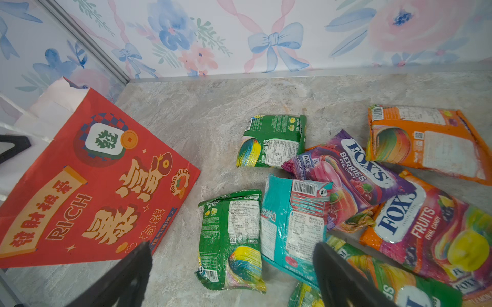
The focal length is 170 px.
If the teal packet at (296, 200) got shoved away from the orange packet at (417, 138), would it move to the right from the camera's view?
No
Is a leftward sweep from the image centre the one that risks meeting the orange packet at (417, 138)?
No
